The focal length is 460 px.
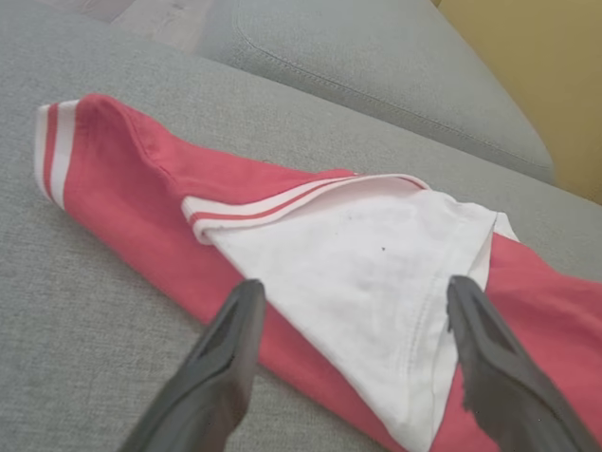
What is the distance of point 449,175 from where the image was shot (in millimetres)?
389

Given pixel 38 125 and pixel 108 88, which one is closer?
pixel 38 125

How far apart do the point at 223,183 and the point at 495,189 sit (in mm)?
279

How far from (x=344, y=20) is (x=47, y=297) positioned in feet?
2.196

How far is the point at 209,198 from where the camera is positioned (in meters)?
0.208

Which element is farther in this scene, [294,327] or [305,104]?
[305,104]

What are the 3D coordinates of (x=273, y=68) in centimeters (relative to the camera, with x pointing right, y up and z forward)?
(-3.1, 19.0, 57.7)

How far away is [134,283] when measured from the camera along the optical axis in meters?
0.193

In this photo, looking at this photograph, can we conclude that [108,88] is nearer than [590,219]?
Yes

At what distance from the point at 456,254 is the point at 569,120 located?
2.347 ft

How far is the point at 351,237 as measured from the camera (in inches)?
8.73

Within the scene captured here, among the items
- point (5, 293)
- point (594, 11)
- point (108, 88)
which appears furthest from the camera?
point (594, 11)

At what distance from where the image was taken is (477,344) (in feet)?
0.260

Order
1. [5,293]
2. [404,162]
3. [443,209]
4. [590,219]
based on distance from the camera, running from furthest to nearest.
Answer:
[590,219] → [404,162] → [443,209] → [5,293]

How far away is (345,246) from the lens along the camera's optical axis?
217 millimetres

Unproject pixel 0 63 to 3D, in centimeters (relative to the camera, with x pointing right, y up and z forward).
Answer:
(-17.0, 9.3, 28.3)

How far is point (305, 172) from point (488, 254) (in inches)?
4.40

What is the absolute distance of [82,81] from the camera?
295mm

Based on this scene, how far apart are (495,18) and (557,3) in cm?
24.9

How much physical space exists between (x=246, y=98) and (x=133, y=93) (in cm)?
8.8

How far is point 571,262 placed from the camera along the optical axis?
1.114 feet

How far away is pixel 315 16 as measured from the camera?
692mm

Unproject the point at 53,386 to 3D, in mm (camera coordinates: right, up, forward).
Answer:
(-80, -52, 155)
